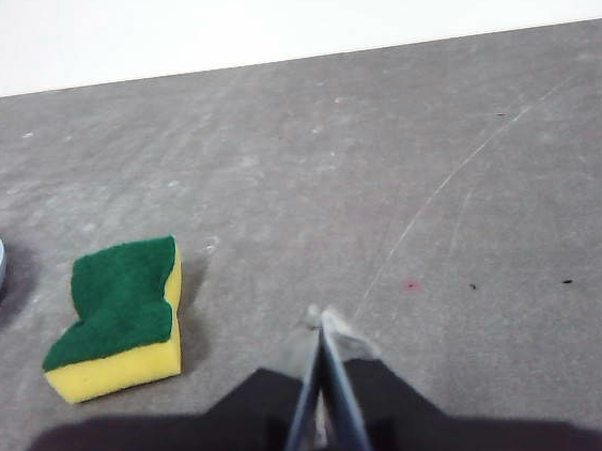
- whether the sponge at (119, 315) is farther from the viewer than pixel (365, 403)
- yep
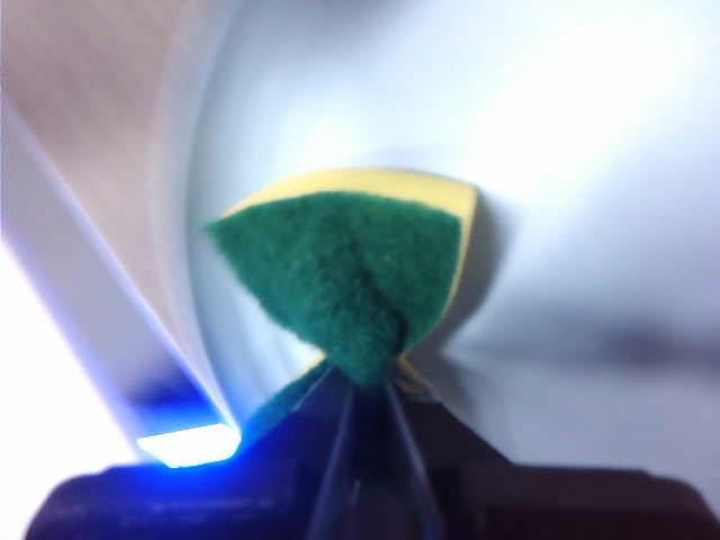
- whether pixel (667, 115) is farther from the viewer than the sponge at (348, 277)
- yep
